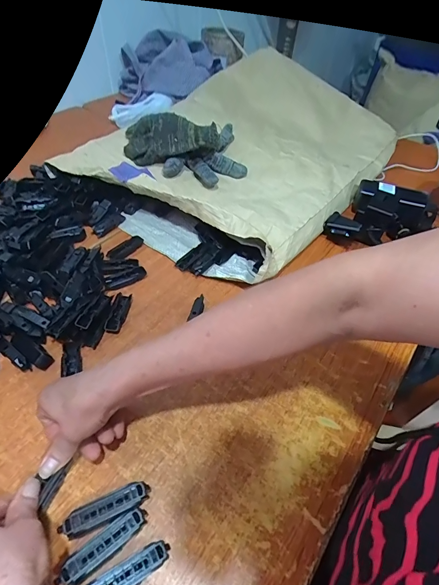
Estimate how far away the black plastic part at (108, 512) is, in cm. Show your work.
Opposite edges: (59, 533), (149, 486)
True span ≈ 9.8 cm
Apparent span = √((149 − 59)² + (533 − 486)²) = 102 px
Focal length ≈ 330 px
Distance from the camera = focal length × true span ÷ apparent span = 330 × 9.8 ÷ 102 = 31.7 cm
